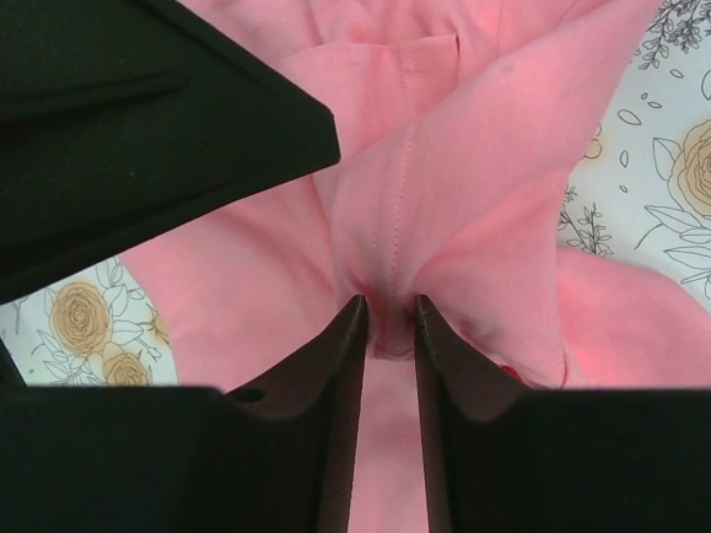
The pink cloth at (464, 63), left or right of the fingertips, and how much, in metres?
0.027 m to the right
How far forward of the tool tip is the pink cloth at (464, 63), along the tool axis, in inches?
about 3.3 in
